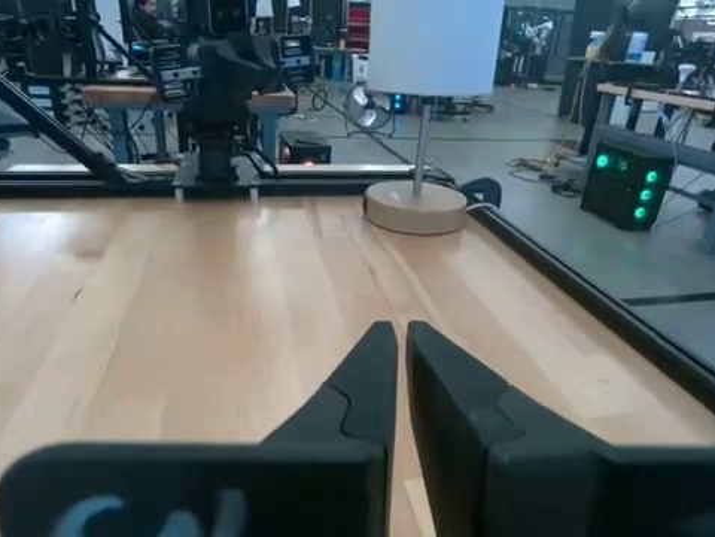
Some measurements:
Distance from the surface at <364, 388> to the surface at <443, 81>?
~0.535 m
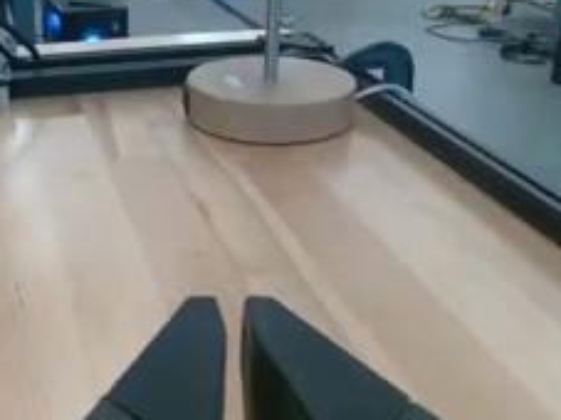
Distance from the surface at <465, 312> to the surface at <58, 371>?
~0.204 m
